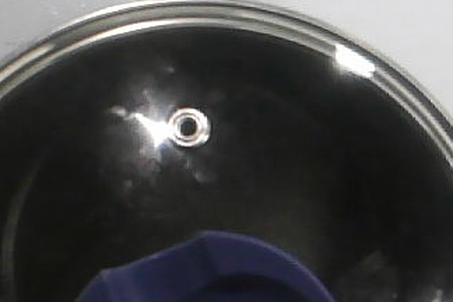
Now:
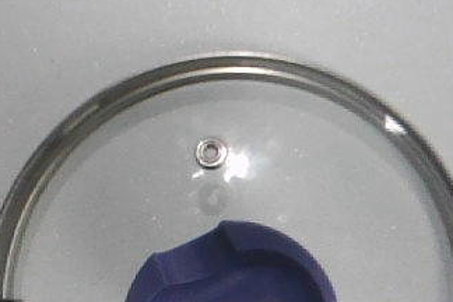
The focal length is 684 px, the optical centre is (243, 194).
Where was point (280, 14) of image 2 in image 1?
out of view
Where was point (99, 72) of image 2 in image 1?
out of view
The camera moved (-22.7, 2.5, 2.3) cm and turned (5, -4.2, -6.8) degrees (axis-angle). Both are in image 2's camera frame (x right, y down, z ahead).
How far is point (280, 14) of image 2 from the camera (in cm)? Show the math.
Same point in image 1: out of view, so can't triangulate
Depth by eye ≈ 24.8 cm
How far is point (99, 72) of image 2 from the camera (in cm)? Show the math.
Same point in image 1: out of view, so can't triangulate
Depth by eye ≈ 24.8 cm
